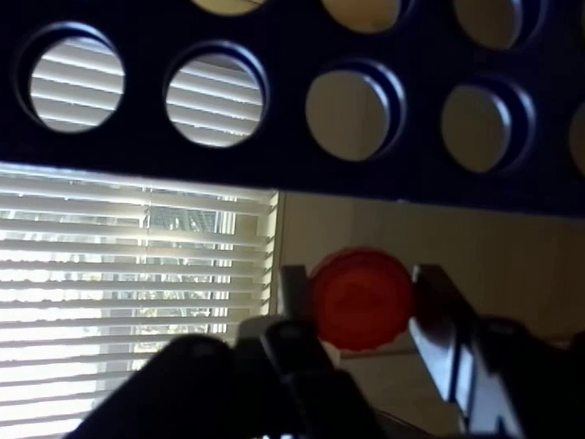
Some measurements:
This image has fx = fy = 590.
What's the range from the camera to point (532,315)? 110.2cm
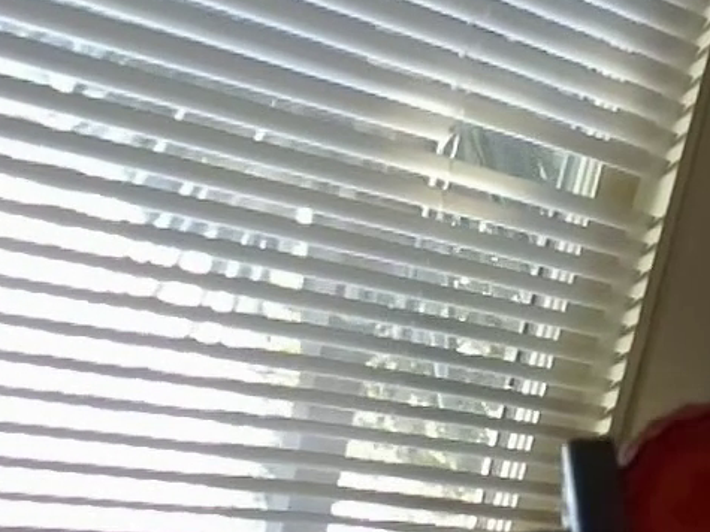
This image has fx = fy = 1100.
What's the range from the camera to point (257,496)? 75.1cm
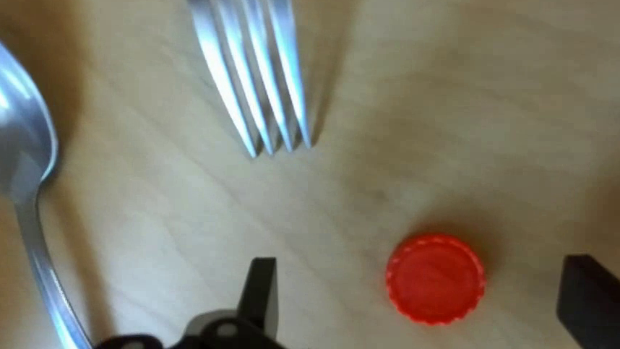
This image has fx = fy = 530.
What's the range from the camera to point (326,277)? 18.0cm
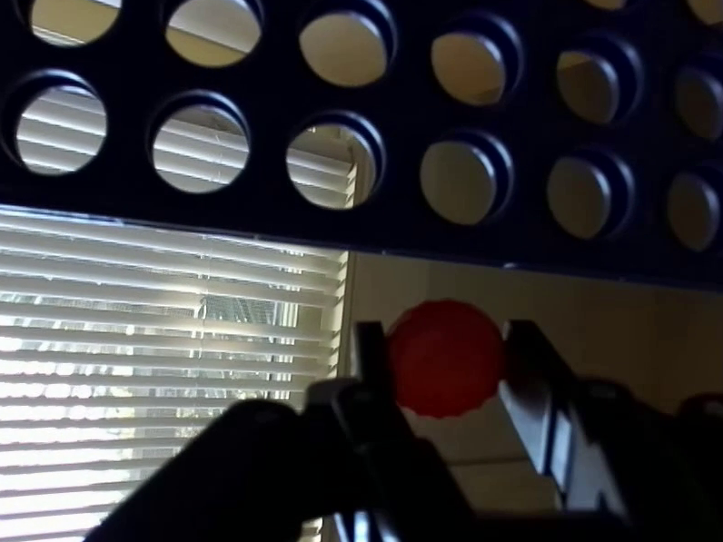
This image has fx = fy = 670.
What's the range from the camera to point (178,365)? 69.7cm
